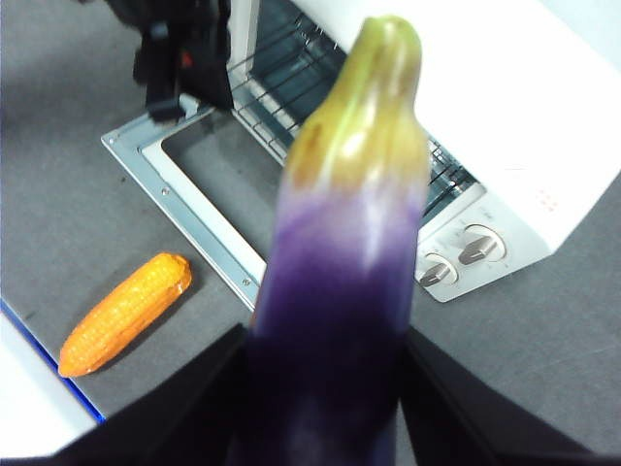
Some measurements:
the spot at (585, 145) vs the table near (79, 223) farther = the table near (79, 223)
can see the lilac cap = no
eggplant (x, y) = (344, 244)
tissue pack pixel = tissue pack not found
nearer the camera, the spot at (266, 126) or the spot at (357, 417) = the spot at (357, 417)
